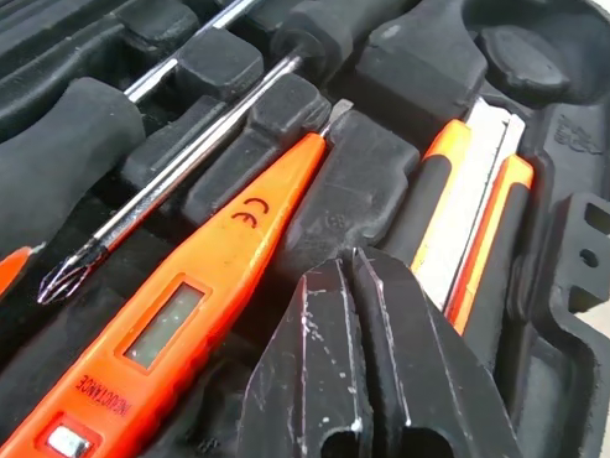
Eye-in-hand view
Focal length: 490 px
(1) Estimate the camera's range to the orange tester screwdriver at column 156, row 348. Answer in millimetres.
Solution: 81
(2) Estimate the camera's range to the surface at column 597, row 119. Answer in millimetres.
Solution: 146
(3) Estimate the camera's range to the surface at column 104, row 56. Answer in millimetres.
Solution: 115
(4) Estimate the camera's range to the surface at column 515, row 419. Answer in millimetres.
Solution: 90
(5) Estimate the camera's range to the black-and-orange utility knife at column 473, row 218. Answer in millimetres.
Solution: 120
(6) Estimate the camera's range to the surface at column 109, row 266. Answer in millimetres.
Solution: 95
